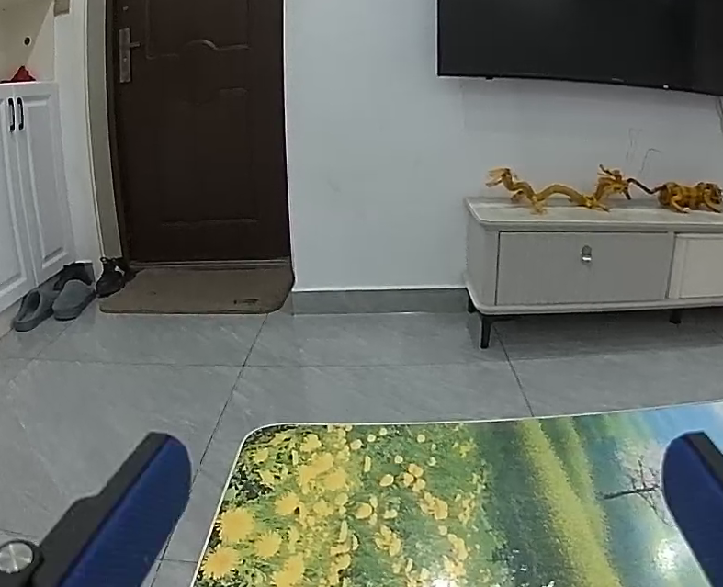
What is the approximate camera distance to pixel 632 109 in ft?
5.552

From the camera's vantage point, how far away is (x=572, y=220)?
61.56 inches

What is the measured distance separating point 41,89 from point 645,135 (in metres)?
2.381

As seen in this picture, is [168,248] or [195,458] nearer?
[195,458]

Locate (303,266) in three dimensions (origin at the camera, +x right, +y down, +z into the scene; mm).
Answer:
(-205, -93, 1987)

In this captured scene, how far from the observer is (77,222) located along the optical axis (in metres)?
2.337

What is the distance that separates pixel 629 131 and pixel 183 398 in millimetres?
1654

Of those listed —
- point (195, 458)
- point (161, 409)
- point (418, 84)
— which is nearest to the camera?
point (195, 458)

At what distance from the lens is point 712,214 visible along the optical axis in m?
1.636

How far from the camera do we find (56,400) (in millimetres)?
1471

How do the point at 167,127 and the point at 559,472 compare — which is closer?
the point at 559,472

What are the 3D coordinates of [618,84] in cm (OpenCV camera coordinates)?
(85.4, -70.4, 166.6)

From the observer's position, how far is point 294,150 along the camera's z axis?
1.832 m

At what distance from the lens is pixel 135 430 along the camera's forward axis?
4.399 feet

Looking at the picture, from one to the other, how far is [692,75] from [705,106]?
155 mm

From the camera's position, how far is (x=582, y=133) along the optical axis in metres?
1.735

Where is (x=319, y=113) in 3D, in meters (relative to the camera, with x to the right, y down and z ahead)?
(-0.146, -0.584, 1.779)

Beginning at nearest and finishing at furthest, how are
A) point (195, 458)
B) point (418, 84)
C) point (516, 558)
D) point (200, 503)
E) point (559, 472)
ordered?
point (516, 558), point (559, 472), point (200, 503), point (195, 458), point (418, 84)

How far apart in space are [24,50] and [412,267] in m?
1.993

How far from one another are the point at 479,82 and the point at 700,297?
1.027 meters

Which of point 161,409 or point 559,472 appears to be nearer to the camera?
point 559,472

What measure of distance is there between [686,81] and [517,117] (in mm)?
622

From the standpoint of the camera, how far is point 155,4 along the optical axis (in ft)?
7.275
